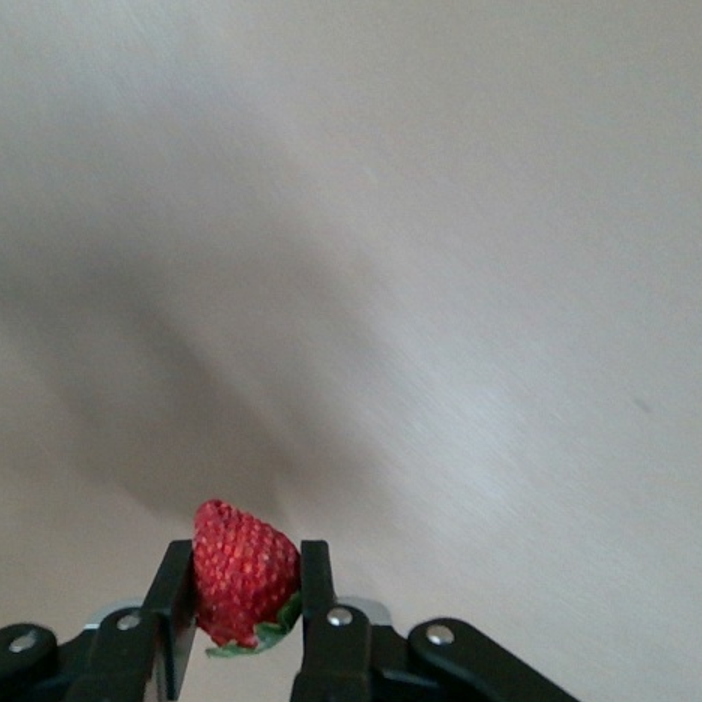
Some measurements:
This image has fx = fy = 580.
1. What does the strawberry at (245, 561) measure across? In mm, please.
25 mm
